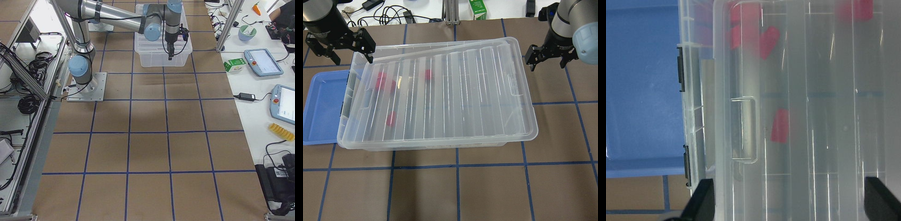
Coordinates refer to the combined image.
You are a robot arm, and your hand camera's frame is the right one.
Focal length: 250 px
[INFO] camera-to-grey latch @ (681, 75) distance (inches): 11.6
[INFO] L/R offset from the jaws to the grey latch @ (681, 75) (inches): left by 4.6
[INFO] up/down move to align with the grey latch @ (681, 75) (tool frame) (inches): up by 2.6
